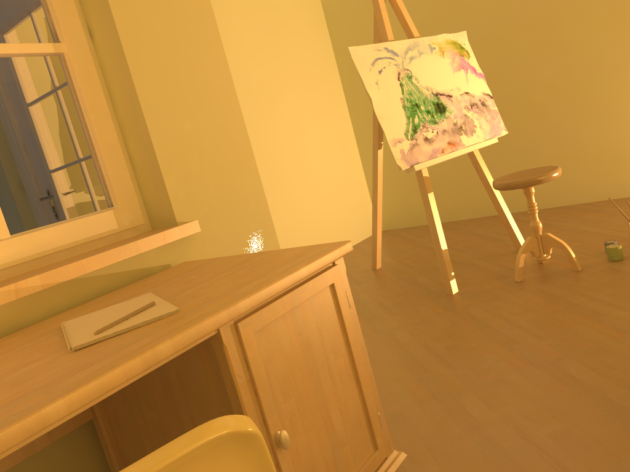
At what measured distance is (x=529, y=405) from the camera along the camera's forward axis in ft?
5.76

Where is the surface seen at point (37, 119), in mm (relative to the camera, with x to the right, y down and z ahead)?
(-850, -357, 1669)

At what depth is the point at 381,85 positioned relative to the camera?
2.99 metres

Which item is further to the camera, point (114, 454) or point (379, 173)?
point (379, 173)

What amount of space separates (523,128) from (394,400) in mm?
3156

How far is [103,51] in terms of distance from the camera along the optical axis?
5.97ft

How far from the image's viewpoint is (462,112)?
10.9ft

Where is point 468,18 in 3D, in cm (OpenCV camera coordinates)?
(125, -177, 444)

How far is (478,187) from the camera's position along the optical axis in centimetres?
478

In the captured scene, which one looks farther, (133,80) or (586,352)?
(586,352)

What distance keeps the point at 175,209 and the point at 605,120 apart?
11.6 feet

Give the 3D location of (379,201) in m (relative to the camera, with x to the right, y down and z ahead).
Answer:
(0.45, -0.24, 3.80)

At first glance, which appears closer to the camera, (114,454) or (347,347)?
(347,347)

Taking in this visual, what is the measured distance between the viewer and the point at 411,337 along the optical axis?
8.43 feet

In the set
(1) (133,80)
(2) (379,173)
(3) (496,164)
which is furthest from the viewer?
(3) (496,164)

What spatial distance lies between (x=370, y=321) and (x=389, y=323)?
0.47 ft

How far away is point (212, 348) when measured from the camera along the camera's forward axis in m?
1.12

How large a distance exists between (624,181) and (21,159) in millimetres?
4071

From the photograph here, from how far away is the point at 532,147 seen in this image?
4431 mm

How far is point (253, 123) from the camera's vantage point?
13.9ft

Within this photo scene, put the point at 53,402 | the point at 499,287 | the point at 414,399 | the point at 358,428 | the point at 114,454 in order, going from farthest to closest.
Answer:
the point at 499,287 → the point at 414,399 → the point at 114,454 → the point at 358,428 → the point at 53,402

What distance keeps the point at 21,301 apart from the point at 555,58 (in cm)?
407

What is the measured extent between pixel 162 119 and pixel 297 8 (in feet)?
11.3
